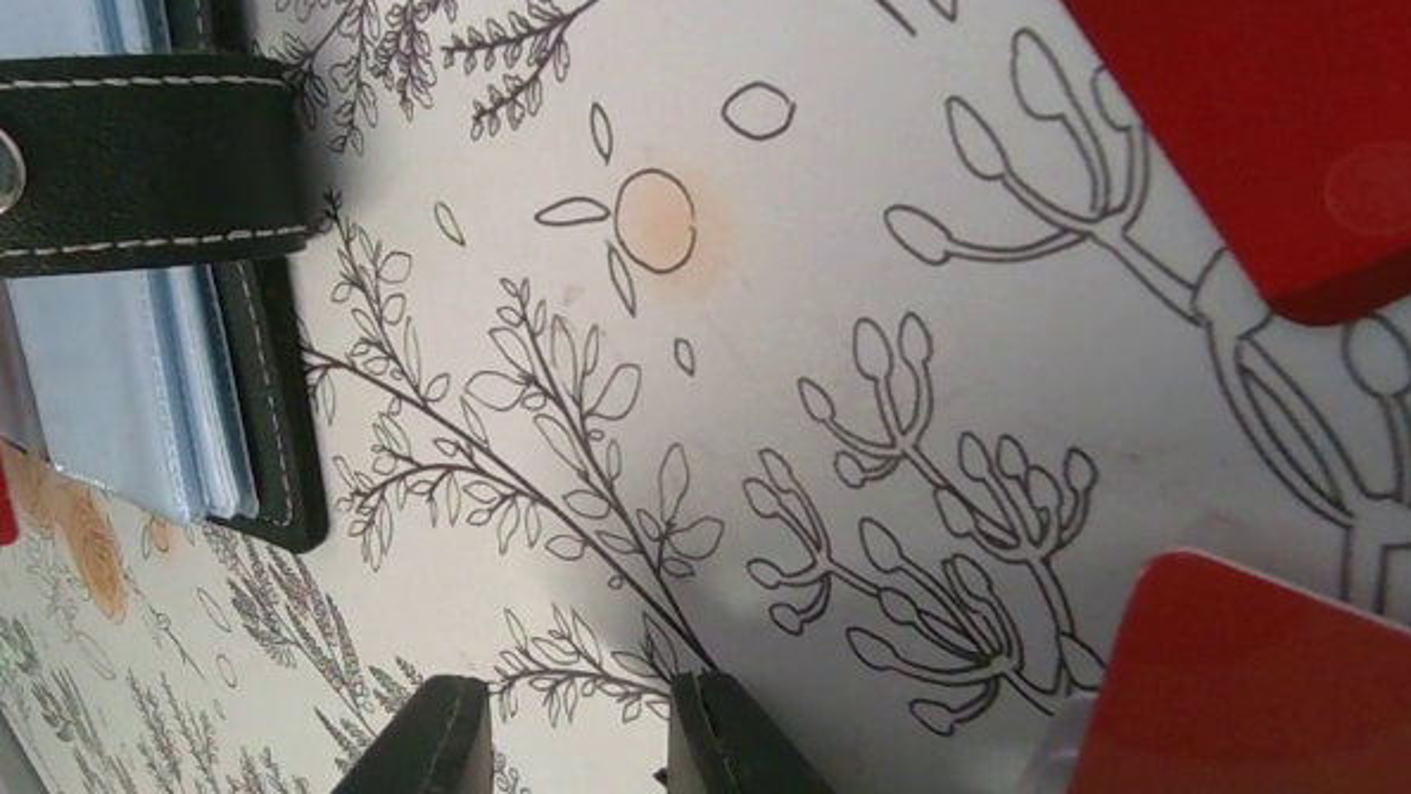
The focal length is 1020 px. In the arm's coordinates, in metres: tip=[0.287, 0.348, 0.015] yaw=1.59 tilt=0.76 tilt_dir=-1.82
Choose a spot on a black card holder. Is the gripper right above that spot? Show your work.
Black card holder: at (181, 112)
Where the gripper would land: (651, 692)
Offset right in the image: about -0.047 m
Offset up in the image: about 0.056 m
Image right, in the arm's axes = (cos(yaw), sin(yaw)) = (cos(1.59), sin(1.59)) = (-0.019, 1.000)
Image up, in the arm's axes = (-sin(yaw), cos(yaw)) = (-1.000, -0.019)
Move = offset right * image right + offset up * image up = -0.047 * (-0.019, 1.000) + 0.056 * (-1.000, -0.019) = (-0.055, -0.048) m
Target = tip + move = (0.287, 0.348) + (-0.055, -0.048) = (0.232, 0.300) m
Distance to move = sqrt((-0.055)^2 + (-0.048)^2) = 0.073 m
Lined up (within 0.02 m)? 0.073 >= 0.02, so no
